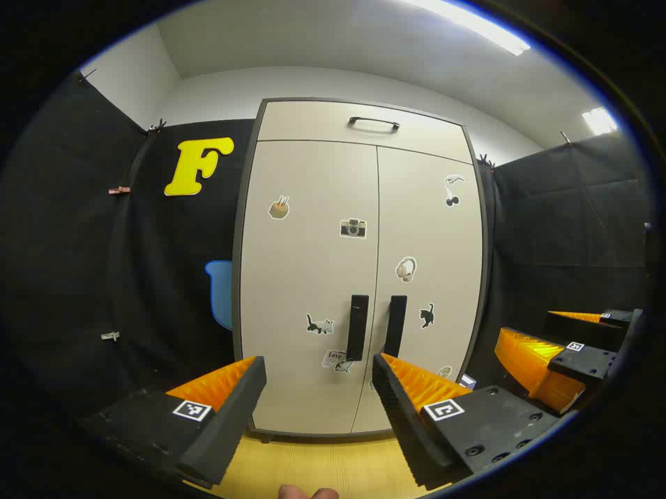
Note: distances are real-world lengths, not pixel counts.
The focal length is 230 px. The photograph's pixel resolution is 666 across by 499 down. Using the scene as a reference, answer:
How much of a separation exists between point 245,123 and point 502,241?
1.471m

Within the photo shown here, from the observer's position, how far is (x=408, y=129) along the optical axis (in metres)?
0.455

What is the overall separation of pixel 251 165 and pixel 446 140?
1.587ft

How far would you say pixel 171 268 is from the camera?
0.731 meters

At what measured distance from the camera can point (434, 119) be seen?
466 mm

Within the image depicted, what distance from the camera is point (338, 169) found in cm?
43.2

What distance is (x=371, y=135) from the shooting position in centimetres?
44.5

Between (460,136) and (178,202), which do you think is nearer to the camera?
(460,136)

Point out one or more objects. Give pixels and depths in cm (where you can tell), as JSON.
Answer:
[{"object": "black cat", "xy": [427, 315], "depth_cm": 42.2}, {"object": "shoe cabinet", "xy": [360, 278], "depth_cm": 41.9}, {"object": "black cloth wall", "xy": [81, 243]}, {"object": "dark curved handle", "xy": [395, 126], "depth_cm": 44.6}, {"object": "yellow wooden floor", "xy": [319, 466]}]

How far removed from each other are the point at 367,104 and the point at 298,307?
581mm

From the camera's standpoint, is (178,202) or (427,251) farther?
(178,202)

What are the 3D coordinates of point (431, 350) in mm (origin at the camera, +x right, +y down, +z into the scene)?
(226, 255, 420)

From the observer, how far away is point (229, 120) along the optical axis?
0.815m

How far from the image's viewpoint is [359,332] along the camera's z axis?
0.379m

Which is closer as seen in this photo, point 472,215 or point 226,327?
point 472,215

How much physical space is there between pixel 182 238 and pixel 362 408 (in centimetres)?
90.5

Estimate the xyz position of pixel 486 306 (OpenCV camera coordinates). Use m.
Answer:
(0.832, 0.336, 0.959)

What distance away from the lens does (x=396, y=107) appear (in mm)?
468
